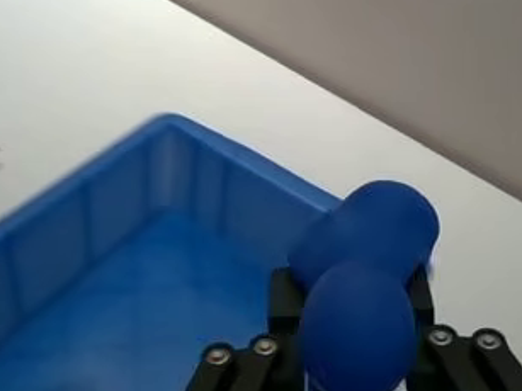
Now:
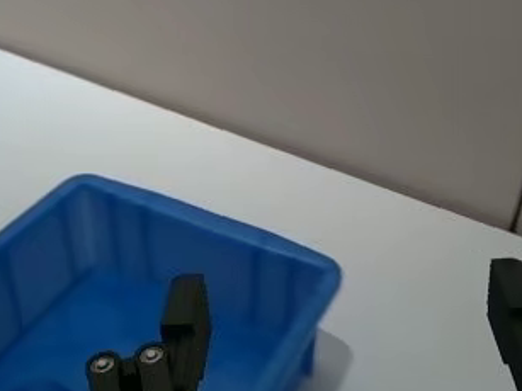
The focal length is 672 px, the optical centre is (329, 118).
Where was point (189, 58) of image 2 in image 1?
[286, 1]
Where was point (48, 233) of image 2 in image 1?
[129, 171]
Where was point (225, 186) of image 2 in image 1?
[305, 142]
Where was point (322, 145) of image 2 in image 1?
[410, 115]
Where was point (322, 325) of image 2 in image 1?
hidden
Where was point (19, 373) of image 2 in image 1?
[84, 306]
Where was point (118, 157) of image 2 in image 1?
[200, 92]
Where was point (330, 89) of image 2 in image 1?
[431, 59]
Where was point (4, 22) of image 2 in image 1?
out of view
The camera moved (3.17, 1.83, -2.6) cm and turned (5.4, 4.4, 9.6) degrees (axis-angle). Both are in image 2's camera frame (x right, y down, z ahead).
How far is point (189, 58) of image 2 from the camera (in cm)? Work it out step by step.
Match in image 1: (286, 1)
Lens distortion: small
With the camera's turn undone = (286, 1) rotated by (-5.4, -4.4, -9.6) degrees = (221, 77)
Disparity in x = 221 - 189 = 32 px
Pixels from centre = 221 - 329 = -108 px
Depth = (focal length * move right - pixels from centre * move ahead) / disparity = (672 * 3.17 - (-108) * (-2.6)) / 32 = (2130.24 - 280.8) / 32 = 1849.44 / 32 = 57.8 cm
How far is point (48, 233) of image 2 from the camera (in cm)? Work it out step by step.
Match in image 1: (129, 171)
Lens distortion: small
With the camera's turn undone = (129, 171) rotated by (-5.4, -4.4, -9.6) degrees = (86, 276)
Disparity in y = 276 - 233 = 43 px
Pixels from centre = 276 - 118 = 158 px
Depth = (focal length * move down - pixels from centre * move ahead) / disparity = (672 * 1.83 - 158 * (-2.6)) / 43 = (1229.76 - (-410.8)) / 43 = 1640.56 / 43 = 38.2 cm
